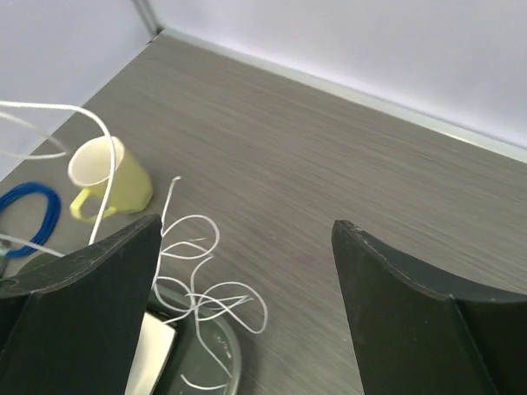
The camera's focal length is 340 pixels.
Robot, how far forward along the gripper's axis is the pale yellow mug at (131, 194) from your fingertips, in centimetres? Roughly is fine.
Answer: About 22 cm, forward only.
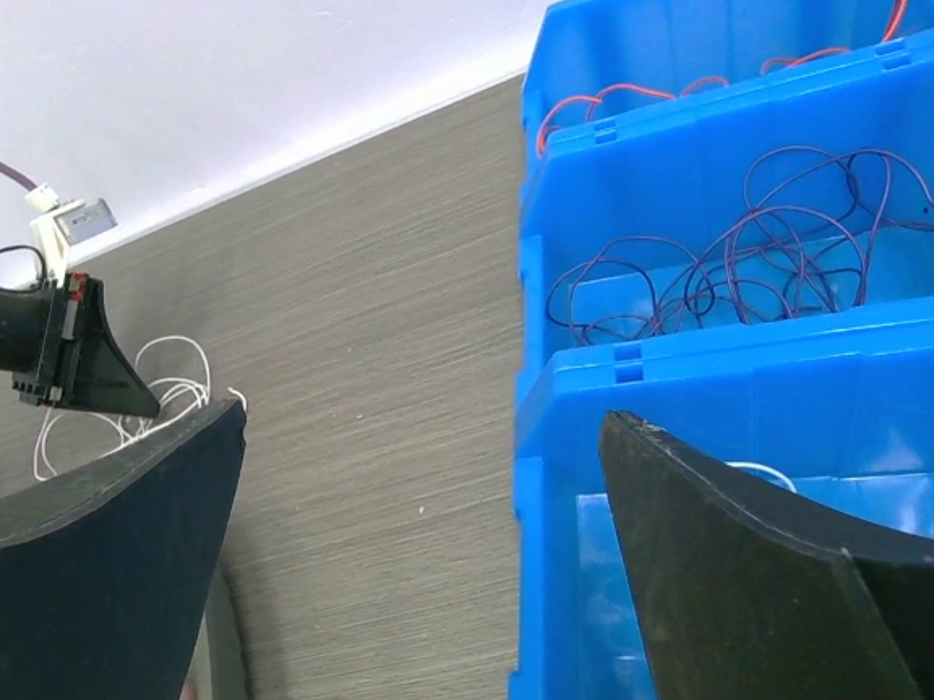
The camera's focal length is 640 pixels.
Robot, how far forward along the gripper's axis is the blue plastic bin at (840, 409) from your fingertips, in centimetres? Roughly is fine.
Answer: About 7 cm, forward only.
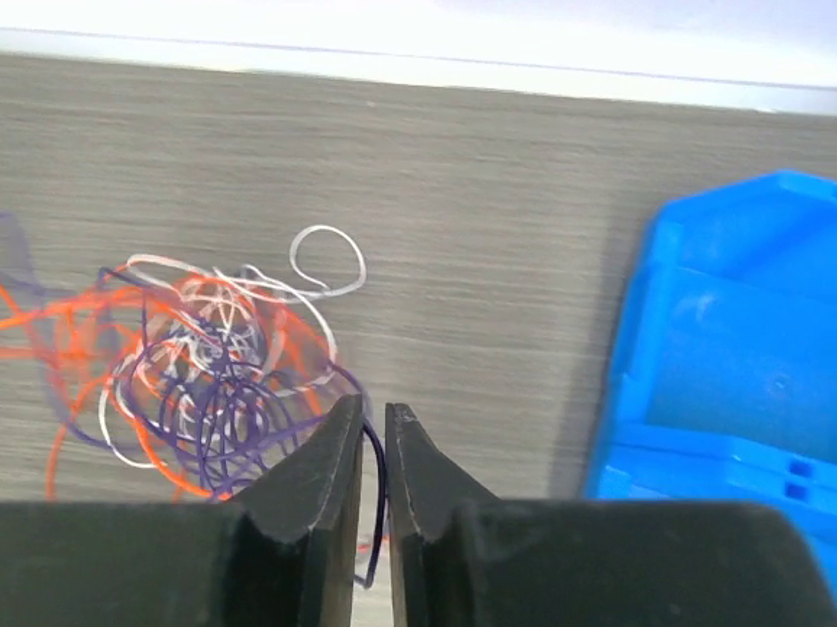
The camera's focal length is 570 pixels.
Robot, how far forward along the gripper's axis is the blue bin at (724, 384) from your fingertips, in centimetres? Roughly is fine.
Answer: About 14 cm, forward only.
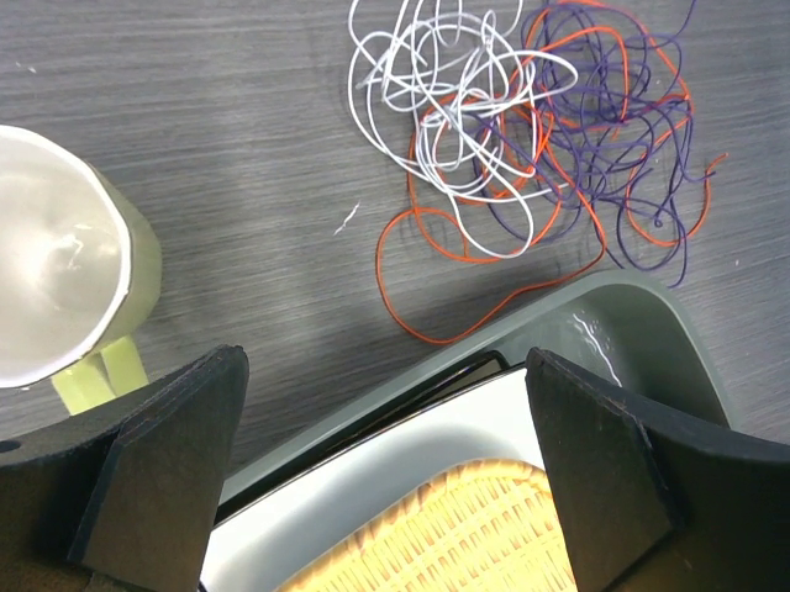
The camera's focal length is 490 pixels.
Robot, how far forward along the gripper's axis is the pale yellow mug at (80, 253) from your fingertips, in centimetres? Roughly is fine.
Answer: About 9 cm, forward only.
